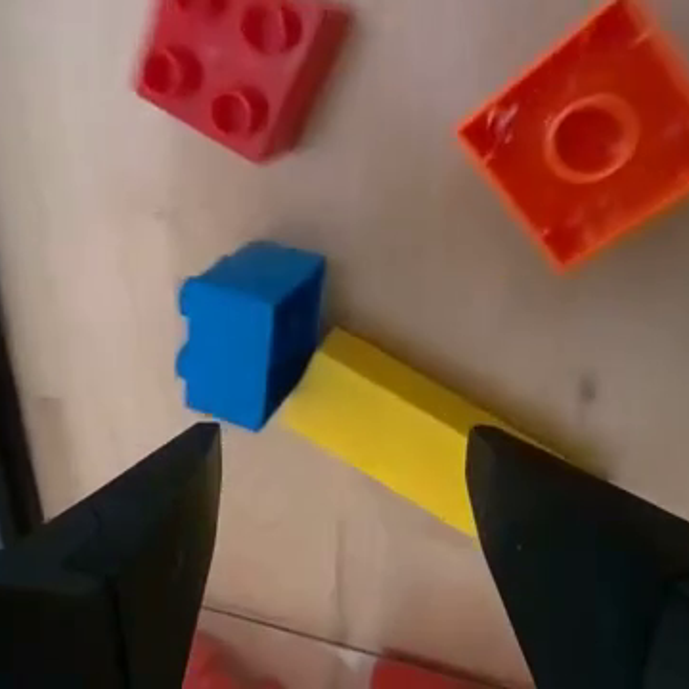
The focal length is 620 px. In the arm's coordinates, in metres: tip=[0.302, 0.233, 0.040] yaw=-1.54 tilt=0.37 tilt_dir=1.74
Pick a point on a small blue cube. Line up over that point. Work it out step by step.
Small blue cube: pixel (247, 358)
Going straight down, the gripper lands at: (390, 388)
Offset right in the image: about -0.026 m
Offset up in the image: about 0.011 m
Image right, in the arm's axes = (cos(yaw), sin(yaw)) = (cos(-1.54), sin(-1.54)) = (0.031, -1.000)
Image up, in the arm's axes = (-sin(yaw), cos(yaw)) = (1.000, 0.031)
Move = offset right * image right + offset up * image up = -0.026 * (0.031, -1.000) + 0.011 * (1.000, 0.031) = (0.010, 0.026) m
Goal = tip + move = (0.302, 0.233) + (0.010, 0.026) = (0.312, 0.259) m
Length of the move = sqrt(0.010^2 + 0.026^2) = 0.028 m
Lined up before moving (within 0.02 m)? 0.028 >= 0.02, so no
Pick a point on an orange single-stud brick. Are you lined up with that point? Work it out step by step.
Orange single-stud brick: pixel (601, 131)
Going straight down, the gripper lands at: (390, 388)
Offset right in the image: about 0.033 m
Offset up in the image: about 0.054 m
Image right, in the arm's axes = (cos(yaw), sin(yaw)) = (cos(-1.54), sin(-1.54)) = (0.031, -1.000)
Image up, in the arm's axes = (-sin(yaw), cos(yaw)) = (1.000, 0.031)
Move = offset right * image right + offset up * image up = 0.033 * (0.031, -1.000) + 0.054 * (1.000, 0.031) = (0.055, -0.031) m
Goal = tip + move = (0.302, 0.233) + (0.055, -0.031) = (0.357, 0.202) m
Length of the move = sqrt(0.055^2 + (-0.031)^2) = 0.063 m
Lined up (within 0.02 m)? 0.063 >= 0.02, so no
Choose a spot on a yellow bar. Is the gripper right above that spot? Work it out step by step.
Yellow bar: pixel (404, 429)
Going straight down, the gripper lands at: (390, 388)
Offset right in the image: about 0.004 m
Offset up in the image: about -0.009 m
Image right, in the arm's axes = (cos(yaw), sin(yaw)) = (cos(-1.54), sin(-1.54)) = (0.031, -1.000)
Image up, in the arm's axes = (-sin(yaw), cos(yaw)) = (1.000, 0.031)
Move = offset right * image right + offset up * image up = 0.004 * (0.031, -1.000) + (-0.009) * (1.000, 0.031) = (-0.009, -0.004) m
Goal = tip + move = (0.302, 0.233) + (-0.009, -0.004) = (0.293, 0.229) m
Length of the move = sqrt((-0.009)^2 + (-0.004)^2) = 0.010 m
Lined up (within 0.02 m)? 0.010 < 0.02, so yes
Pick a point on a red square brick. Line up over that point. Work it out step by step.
Red square brick: pixel (242, 69)
Going straight down, the gripper lands at: (390, 388)
Offset right in the image: about -0.030 m
Offset up in the image: about 0.064 m
Image right, in the arm's axes = (cos(yaw), sin(yaw)) = (cos(-1.54), sin(-1.54)) = (0.031, -1.000)
Image up, in the arm's axes = (-sin(yaw), cos(yaw)) = (1.000, 0.031)
Move = offset right * image right + offset up * image up = -0.030 * (0.031, -1.000) + 0.064 * (1.000, 0.031) = (0.063, 0.032) m
Goal = tip + move = (0.302, 0.233) + (0.063, 0.032) = (0.365, 0.265) m
Length of the move = sqrt(0.063^2 + 0.032^2) = 0.071 m
Lined up before moving (within 0.02 m)? 0.071 >= 0.02, so no
